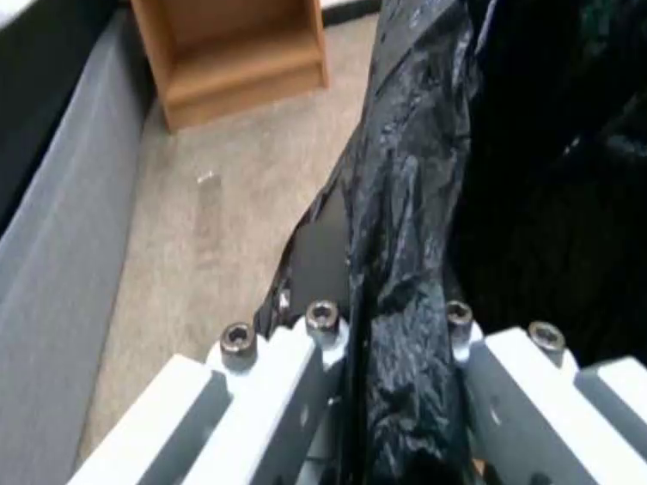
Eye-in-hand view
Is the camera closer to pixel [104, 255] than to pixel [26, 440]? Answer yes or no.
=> no
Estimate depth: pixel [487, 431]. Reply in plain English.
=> Roughly 9.0 cm.
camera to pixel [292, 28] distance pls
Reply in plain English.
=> The camera is 114.3 cm from pixel [292, 28].
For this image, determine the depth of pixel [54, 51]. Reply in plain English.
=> Its depth is about 70.4 cm.
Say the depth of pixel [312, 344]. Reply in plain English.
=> Pixel [312, 344] sits about 9.1 cm away.
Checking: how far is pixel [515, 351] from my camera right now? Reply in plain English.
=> About 8.5 cm.
